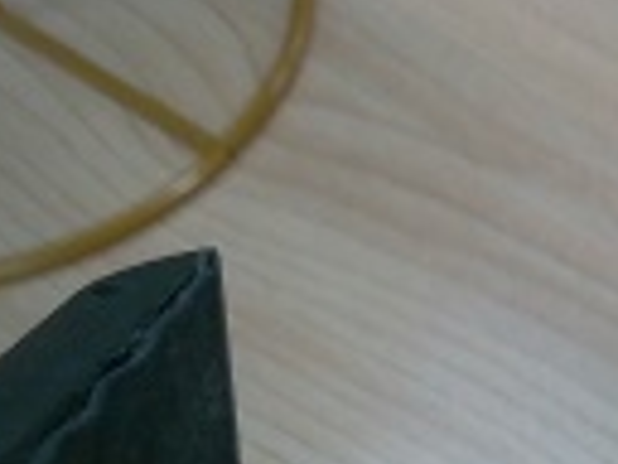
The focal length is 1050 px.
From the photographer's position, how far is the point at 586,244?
8.77 inches

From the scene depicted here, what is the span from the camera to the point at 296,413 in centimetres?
21.5

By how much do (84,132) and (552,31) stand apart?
115mm

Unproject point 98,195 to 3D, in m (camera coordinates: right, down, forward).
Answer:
(-0.045, -0.008, 0.254)

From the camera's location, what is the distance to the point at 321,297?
0.751ft

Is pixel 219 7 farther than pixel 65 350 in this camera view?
Yes

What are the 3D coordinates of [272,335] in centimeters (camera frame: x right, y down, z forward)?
(-0.6, 2.2, 22.6)

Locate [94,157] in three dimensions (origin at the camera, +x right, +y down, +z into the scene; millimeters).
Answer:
(-47, -17, 261)

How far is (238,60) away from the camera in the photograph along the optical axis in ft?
0.886

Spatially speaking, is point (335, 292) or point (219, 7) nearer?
point (335, 292)

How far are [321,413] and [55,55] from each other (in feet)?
0.398

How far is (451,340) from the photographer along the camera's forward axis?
0.217m

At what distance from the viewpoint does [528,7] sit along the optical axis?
26.4 cm

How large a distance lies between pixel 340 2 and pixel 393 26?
0.017 m

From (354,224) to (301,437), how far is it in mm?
50

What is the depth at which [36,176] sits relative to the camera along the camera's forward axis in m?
0.261

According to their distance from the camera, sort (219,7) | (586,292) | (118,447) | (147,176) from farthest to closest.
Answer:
(219,7) → (147,176) → (586,292) → (118,447)

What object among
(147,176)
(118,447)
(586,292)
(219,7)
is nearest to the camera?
(118,447)

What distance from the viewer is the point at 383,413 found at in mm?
211

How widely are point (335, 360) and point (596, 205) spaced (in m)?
0.066

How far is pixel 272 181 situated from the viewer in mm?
248

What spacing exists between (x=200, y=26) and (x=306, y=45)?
2.8 cm
